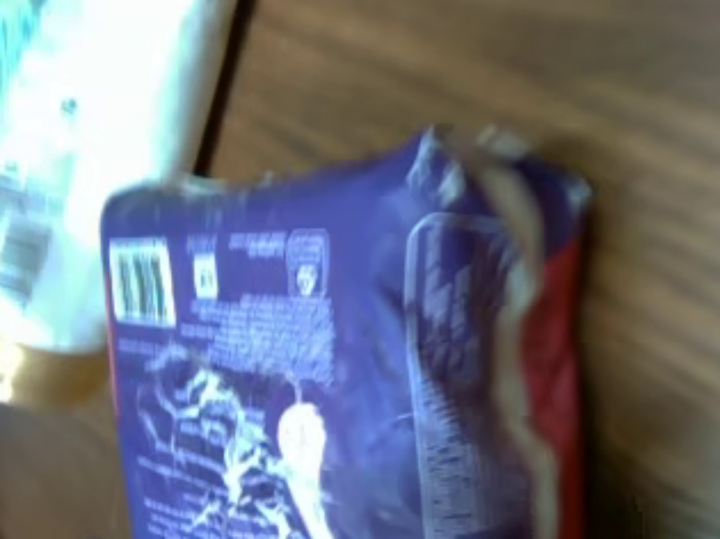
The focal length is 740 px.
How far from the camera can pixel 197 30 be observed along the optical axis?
23.1 cm

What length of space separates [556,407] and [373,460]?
39 mm

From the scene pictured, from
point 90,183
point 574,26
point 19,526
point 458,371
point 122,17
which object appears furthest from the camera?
point 19,526

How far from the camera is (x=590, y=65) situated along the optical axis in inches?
6.08

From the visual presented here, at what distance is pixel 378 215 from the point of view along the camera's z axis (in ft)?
0.430

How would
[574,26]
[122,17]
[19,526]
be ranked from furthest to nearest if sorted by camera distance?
[19,526], [122,17], [574,26]

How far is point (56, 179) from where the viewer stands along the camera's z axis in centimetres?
25.1

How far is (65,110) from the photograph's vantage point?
0.243m

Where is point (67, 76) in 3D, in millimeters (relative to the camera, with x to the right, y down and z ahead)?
(-87, -58, 242)

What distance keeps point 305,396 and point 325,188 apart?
0.040 metres

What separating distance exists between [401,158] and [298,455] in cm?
6.3

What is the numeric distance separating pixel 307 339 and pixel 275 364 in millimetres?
12

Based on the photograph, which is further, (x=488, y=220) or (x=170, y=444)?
(x=170, y=444)

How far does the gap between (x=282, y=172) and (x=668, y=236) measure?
5.02 inches

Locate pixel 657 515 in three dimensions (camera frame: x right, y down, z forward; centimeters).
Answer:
(6.4, 5.3, 15.1)

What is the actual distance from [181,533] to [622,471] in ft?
0.351

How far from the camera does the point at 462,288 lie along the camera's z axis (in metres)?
0.128

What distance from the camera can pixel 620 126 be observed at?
15.0 centimetres

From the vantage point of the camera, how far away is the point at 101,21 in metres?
0.234

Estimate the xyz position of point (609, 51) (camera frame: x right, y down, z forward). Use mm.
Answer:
(52, -45, 151)

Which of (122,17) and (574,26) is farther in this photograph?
(122,17)

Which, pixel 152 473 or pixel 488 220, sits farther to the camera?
pixel 152 473

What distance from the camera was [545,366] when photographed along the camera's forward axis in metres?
0.143
